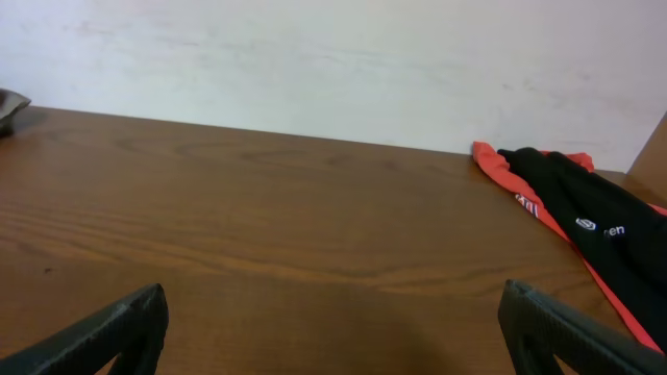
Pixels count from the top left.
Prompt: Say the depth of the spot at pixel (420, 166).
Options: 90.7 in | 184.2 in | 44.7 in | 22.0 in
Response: 22.0 in

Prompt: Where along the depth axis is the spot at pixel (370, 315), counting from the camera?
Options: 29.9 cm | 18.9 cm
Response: 29.9 cm

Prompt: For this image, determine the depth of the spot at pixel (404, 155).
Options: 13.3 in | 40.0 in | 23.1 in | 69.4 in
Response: 23.1 in

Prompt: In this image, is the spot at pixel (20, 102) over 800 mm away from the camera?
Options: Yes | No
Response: No

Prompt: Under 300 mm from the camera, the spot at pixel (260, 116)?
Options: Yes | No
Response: No

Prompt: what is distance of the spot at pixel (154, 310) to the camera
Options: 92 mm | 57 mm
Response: 92 mm

